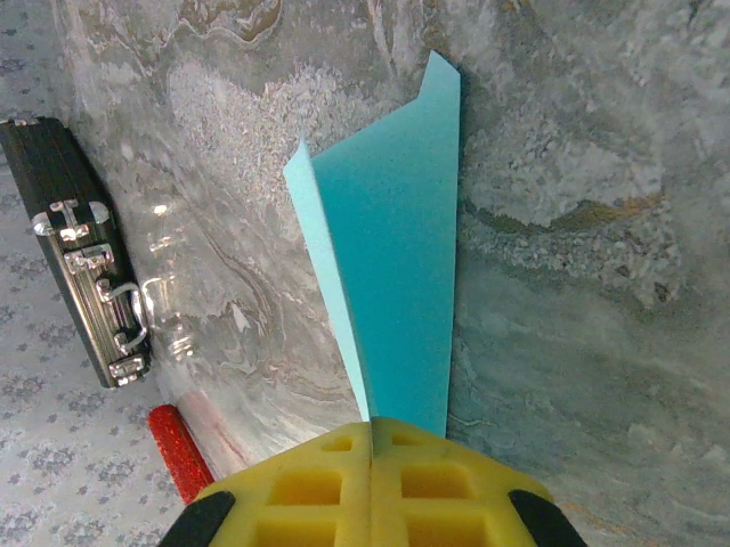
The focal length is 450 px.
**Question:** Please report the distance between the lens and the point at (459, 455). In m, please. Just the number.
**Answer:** 0.07

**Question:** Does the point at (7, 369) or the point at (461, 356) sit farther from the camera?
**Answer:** point at (7, 369)

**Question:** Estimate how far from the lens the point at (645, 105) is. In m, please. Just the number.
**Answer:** 0.07

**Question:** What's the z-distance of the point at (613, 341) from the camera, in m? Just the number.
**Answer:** 0.09

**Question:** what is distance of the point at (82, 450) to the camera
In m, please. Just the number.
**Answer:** 0.65

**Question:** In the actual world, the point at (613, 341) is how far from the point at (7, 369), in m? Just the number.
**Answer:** 0.80

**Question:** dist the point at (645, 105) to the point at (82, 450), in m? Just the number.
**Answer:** 0.80

